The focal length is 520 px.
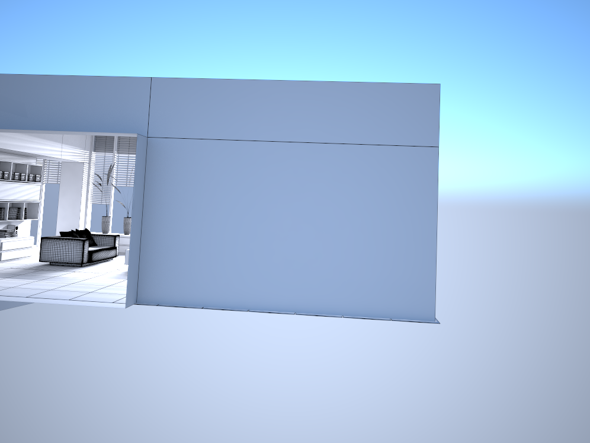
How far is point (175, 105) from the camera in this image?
700 cm

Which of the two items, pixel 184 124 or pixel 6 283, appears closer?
pixel 184 124

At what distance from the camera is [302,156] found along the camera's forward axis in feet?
22.5

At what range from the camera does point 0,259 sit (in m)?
10.4

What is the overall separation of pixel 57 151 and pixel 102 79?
18.6ft

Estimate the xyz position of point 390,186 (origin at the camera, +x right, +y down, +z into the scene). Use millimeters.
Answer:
(1244, -453, 6782)

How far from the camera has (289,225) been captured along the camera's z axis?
6910mm

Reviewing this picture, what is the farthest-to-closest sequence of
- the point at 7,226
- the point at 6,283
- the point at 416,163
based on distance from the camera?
the point at 7,226 > the point at 6,283 > the point at 416,163

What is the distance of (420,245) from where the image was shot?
677cm

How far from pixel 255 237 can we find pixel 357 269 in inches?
55.0

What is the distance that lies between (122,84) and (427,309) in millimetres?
5052

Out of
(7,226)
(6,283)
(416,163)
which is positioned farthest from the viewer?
(7,226)

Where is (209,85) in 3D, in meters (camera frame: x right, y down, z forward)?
(-1.17, -1.84, 6.95)

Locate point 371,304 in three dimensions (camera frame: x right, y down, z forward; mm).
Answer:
(975, 1054, 6851)

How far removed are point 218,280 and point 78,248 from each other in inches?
176

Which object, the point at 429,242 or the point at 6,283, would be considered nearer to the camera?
the point at 429,242

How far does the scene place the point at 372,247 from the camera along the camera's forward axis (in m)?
6.83

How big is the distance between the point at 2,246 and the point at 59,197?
3154 mm

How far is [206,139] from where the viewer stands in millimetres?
6973

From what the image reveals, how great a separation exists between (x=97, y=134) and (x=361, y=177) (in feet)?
11.7

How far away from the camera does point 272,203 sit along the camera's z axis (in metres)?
6.92

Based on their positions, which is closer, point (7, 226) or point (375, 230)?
point (375, 230)

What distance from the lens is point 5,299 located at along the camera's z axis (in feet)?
22.8
